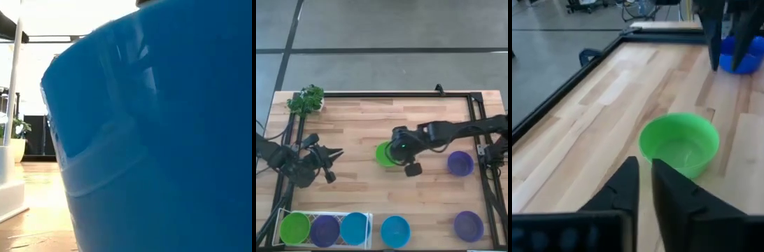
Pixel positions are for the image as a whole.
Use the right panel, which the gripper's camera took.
the green bowl at (681,146) sideways correction: right: 83 millimetres
the green bowl at (681,146) forward separation from fingertips along the gripper's axis: 259 millimetres
